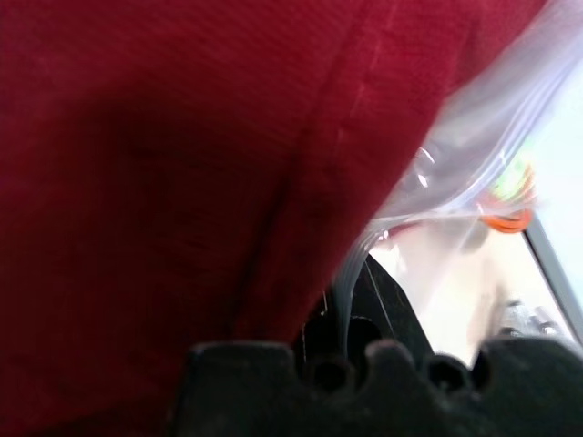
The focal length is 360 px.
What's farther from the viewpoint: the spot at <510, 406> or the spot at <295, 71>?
The spot at <295, 71>, it's more distant.
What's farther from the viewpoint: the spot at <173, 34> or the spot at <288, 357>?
The spot at <173, 34>, it's more distant.
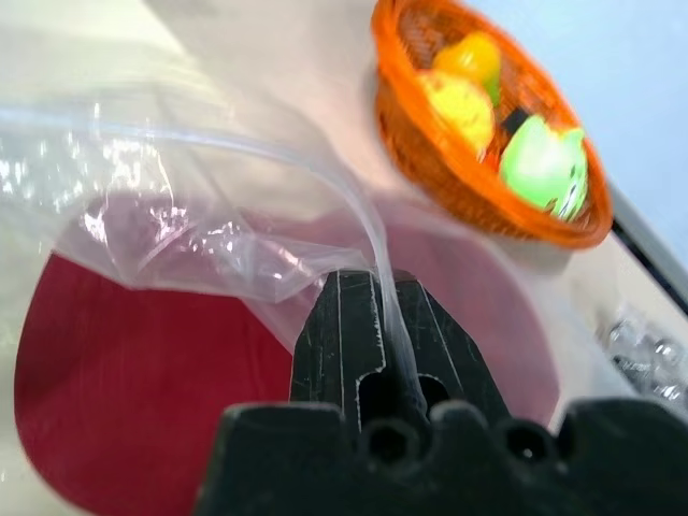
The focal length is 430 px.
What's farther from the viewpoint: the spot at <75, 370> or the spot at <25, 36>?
The spot at <25, 36>, it's more distant.
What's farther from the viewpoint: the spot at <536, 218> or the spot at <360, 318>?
The spot at <536, 218>, it's more distant.
